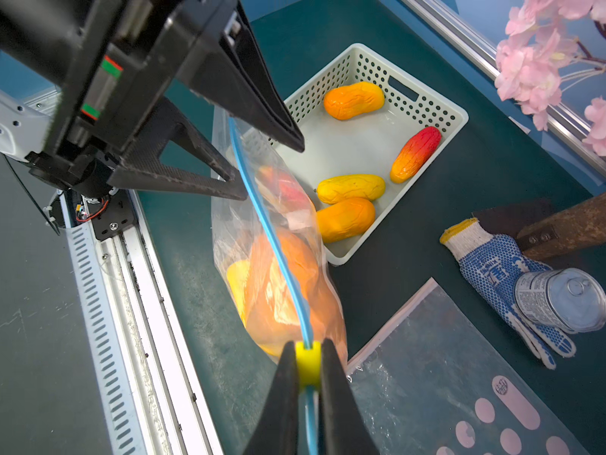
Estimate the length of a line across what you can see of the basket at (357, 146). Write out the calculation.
Physical span: about 27.0 cm
Edge pixels: (291, 95), (405, 193)
Span in pixels = sqrt((405 - 291)^2 + (193 - 95)^2) = 150 px
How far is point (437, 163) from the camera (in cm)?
49.2
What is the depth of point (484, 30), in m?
0.524
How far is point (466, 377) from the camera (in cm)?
36.5
